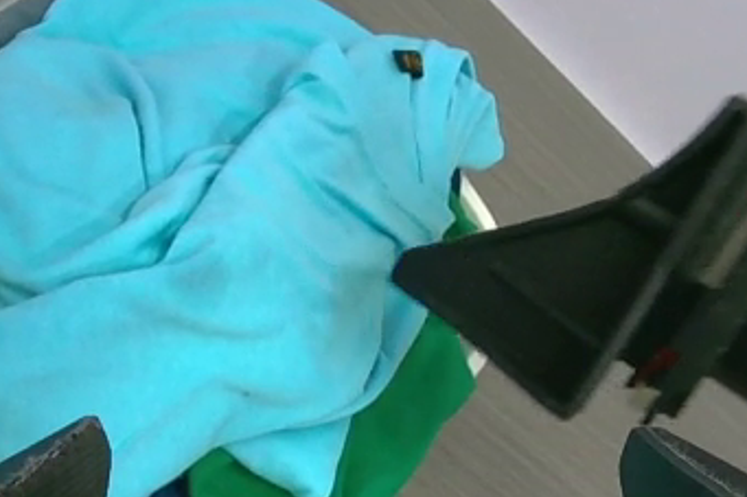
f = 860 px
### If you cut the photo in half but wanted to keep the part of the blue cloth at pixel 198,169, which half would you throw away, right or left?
Right.

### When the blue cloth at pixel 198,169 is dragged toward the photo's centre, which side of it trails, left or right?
Left.

